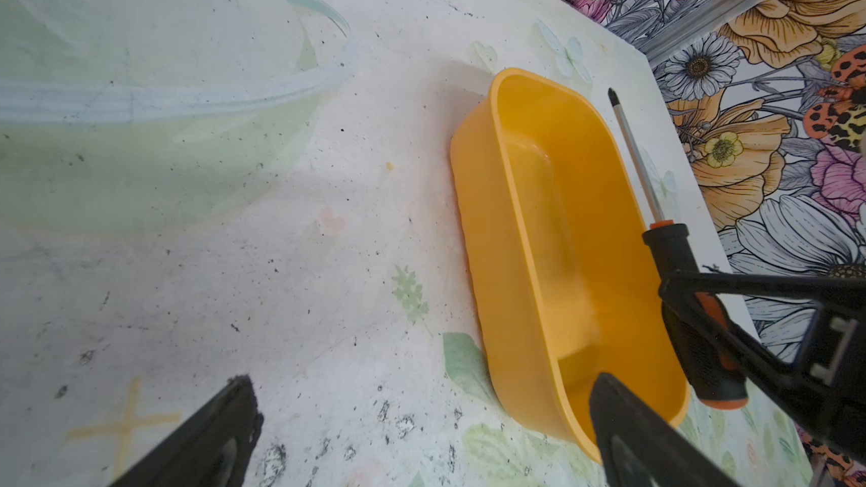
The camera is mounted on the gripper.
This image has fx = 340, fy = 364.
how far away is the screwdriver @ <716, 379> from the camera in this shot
roughly 18.7 centimeters
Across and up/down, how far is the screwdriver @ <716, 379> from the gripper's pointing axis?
15.8 centimeters to the right / 7.6 centimeters down
